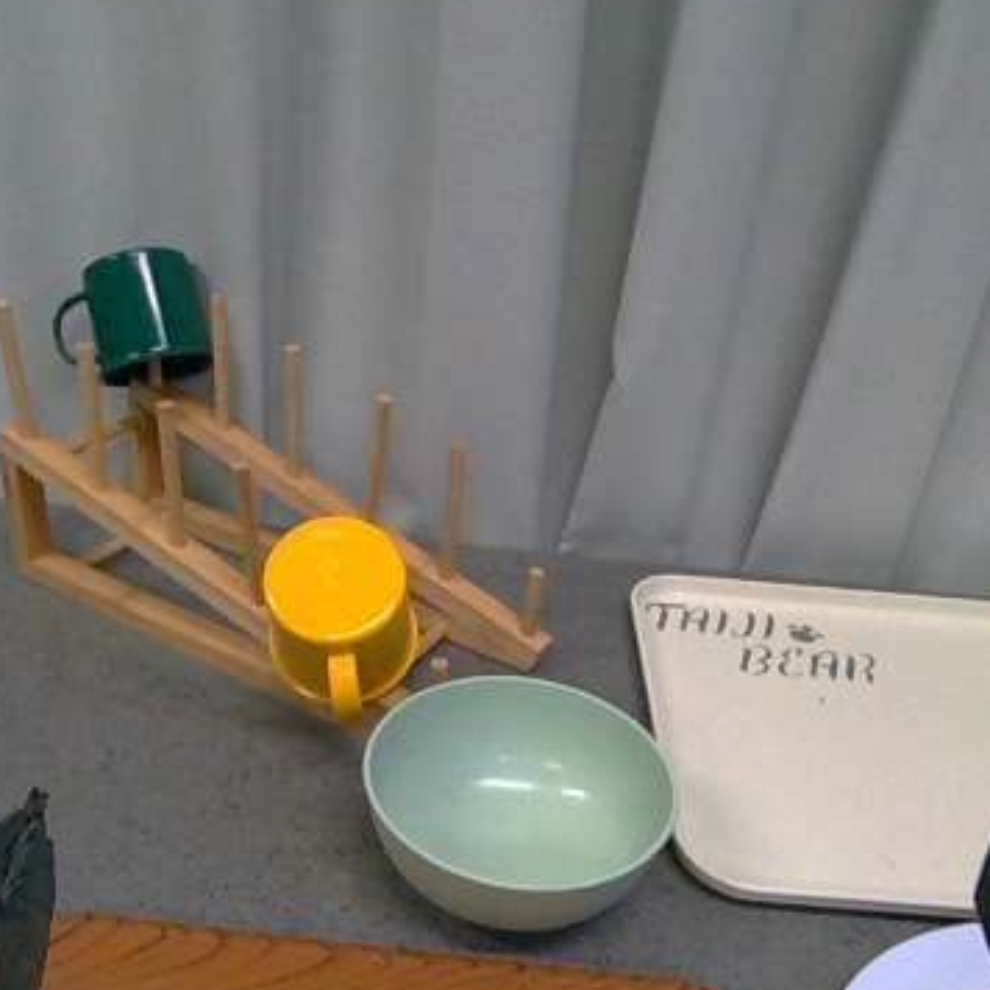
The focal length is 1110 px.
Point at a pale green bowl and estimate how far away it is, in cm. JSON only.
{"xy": [521, 796], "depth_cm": 53.7}
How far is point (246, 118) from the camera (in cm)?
64.2
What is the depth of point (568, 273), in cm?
67.2
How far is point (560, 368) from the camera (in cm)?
70.4
